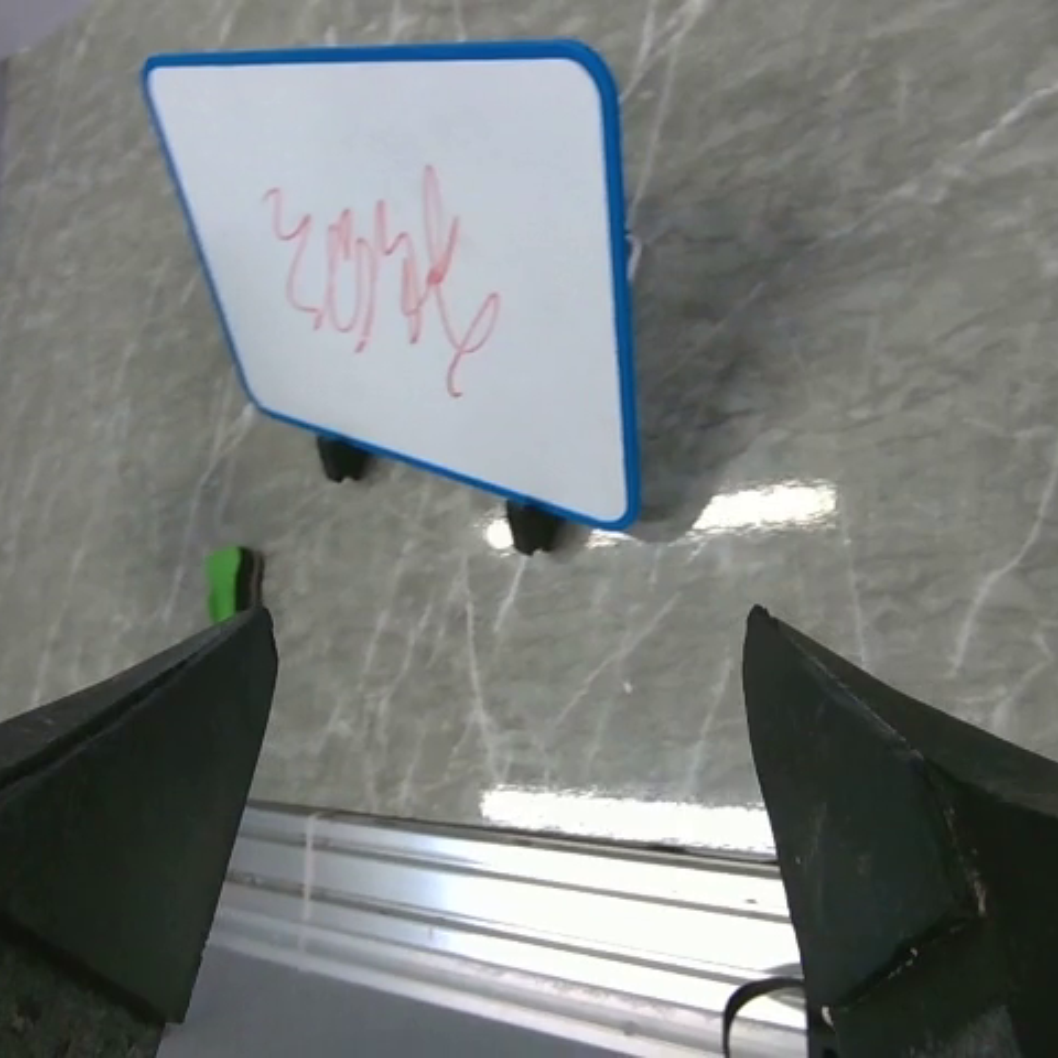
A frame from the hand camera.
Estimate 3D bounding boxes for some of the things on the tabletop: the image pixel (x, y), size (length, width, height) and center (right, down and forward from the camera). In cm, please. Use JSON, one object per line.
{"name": "small whiteboard", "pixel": [415, 254], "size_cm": [28.6, 16.0, 15.5], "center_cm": [-6.7, -11.8, 43.6]}

